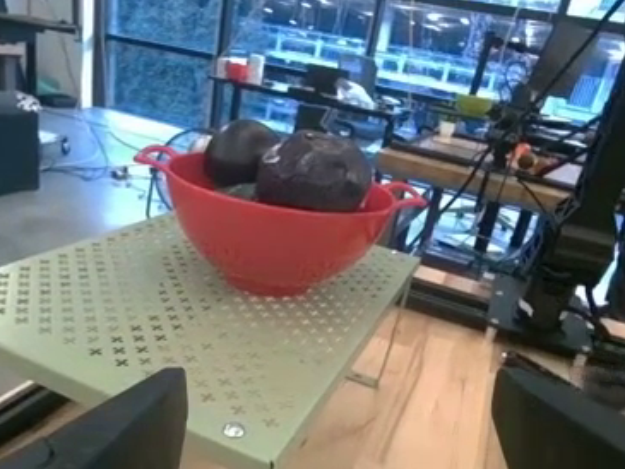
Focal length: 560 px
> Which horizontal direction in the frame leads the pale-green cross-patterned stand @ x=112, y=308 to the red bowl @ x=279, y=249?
right
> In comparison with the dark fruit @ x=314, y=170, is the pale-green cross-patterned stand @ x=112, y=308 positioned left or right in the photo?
left
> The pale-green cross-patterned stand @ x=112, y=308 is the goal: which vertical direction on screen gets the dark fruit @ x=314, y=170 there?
down
